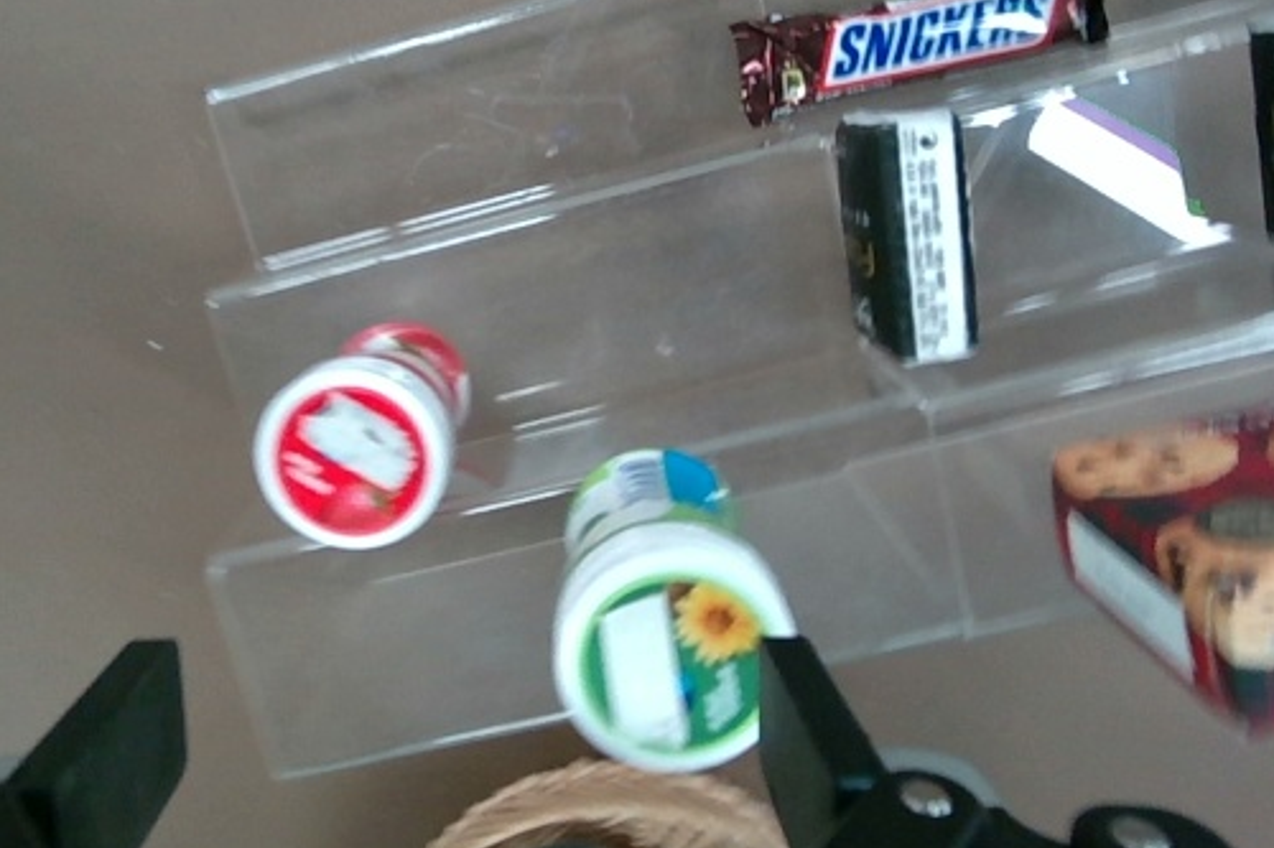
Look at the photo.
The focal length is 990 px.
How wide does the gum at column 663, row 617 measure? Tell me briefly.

5.4 cm wide.

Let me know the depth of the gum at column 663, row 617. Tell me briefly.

Close to 21.9 cm.

